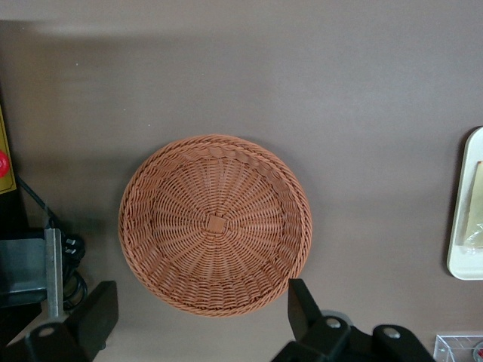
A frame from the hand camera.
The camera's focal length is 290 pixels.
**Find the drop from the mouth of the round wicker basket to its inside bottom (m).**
~0.04 m

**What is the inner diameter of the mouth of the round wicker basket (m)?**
~0.27 m

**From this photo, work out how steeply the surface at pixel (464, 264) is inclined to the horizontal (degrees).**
~1 deg

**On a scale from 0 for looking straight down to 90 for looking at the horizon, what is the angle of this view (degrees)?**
~12 deg

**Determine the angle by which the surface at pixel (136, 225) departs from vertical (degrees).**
~28 deg

